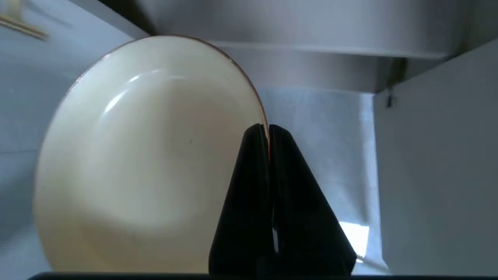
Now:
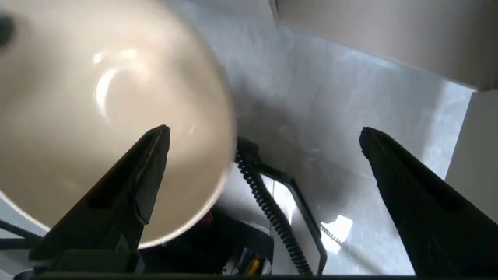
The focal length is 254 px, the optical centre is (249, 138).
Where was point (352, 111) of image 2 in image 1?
[299, 130]
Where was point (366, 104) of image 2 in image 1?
[308, 121]
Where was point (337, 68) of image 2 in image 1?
[277, 100]
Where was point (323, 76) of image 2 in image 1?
[268, 109]
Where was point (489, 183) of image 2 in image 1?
[388, 161]
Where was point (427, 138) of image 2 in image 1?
[363, 136]
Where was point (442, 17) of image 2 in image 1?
[320, 54]
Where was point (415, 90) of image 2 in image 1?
[342, 101]
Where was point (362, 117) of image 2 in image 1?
[308, 132]
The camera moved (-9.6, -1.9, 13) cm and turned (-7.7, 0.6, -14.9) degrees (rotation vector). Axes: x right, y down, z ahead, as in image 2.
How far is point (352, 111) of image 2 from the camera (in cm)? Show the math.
In image 1: (299, 130)
Lens distortion: small
Corrected for the turn = (299, 130) rotated by (7.7, -0.6, 14.9) degrees = (302, 109)
Disparity in x = 302 - 352 = -50 px
Pixels from centre = 302 - 249 = 53 px
Depth = (focal length × move right - pixels from centre × move ahead) / disparity = (254 × (-9.6) - 53 × 13) / (-50) = (-2438.4 - 689) / (-50) = -3127.4 / (-50) = 62.5 cm
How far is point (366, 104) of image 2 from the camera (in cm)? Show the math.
In image 1: (308, 121)
Lens distortion: small
Corrected for the turn = (308, 121) rotated by (7.7, -0.6, 14.9) degrees = (313, 102)
Disparity in x = 313 - 366 = -53 px
Pixels from centre = 313 - 249 = 64 px
Depth = (focal length × move right - pixels from centre × move ahead) / disparity = (254 × (-9.6) - 64 × 13) / (-53) = (-2438.4 - 832) / (-53) = -3270.4 / (-53) = 61.7 cm
